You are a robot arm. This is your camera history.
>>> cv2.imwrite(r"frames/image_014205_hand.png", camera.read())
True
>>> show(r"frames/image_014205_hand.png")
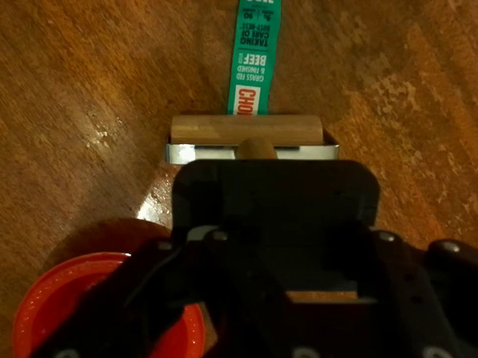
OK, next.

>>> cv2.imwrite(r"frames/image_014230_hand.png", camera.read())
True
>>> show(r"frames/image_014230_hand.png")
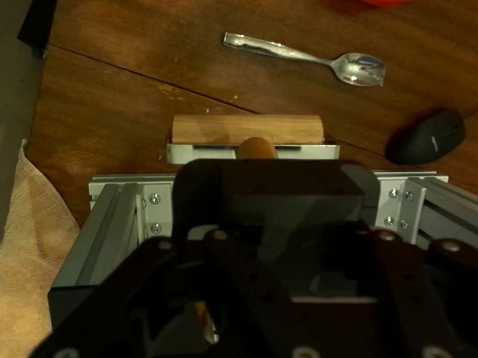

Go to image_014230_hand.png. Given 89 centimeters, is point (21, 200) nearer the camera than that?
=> yes
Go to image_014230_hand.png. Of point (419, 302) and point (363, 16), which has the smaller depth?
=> point (419, 302)
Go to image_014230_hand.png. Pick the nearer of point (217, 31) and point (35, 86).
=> point (217, 31)
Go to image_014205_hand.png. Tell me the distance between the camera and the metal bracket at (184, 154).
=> approximately 24.3 centimeters
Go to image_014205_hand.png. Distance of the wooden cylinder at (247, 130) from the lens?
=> approximately 24.9 centimeters
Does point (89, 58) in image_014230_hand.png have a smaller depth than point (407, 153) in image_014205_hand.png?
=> no
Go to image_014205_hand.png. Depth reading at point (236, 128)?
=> approximately 24.9 centimeters
